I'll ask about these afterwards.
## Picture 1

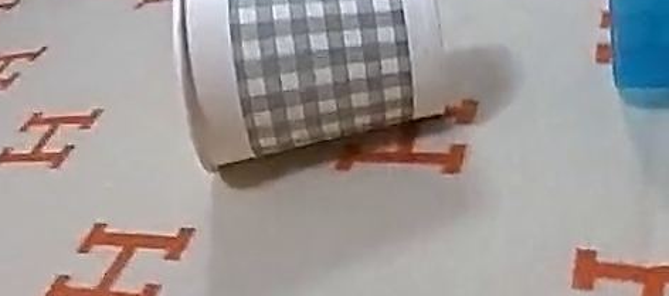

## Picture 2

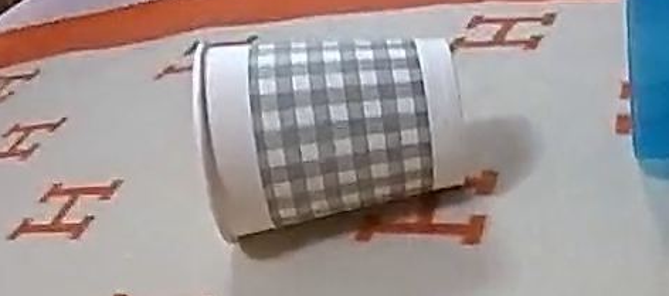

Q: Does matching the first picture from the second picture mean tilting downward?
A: yes
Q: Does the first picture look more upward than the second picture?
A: no
